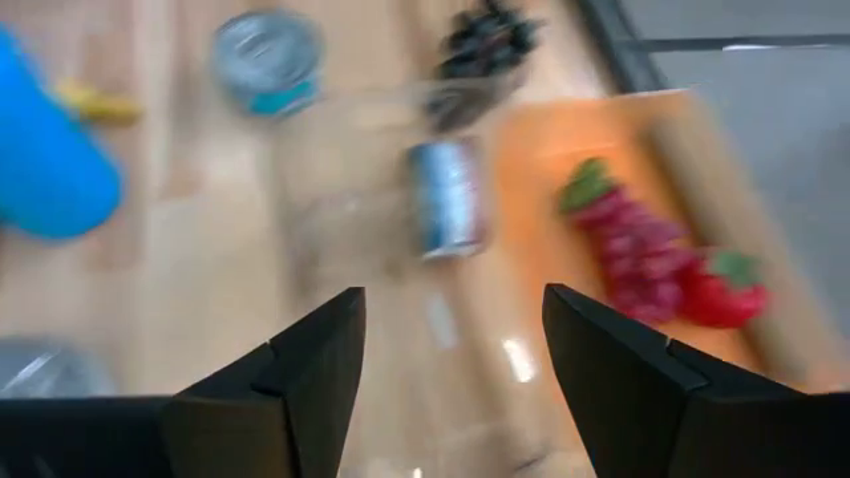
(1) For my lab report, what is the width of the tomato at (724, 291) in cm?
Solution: 5.9 centimeters
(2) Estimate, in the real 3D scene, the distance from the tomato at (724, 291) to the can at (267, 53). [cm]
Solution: 39.6 centimeters
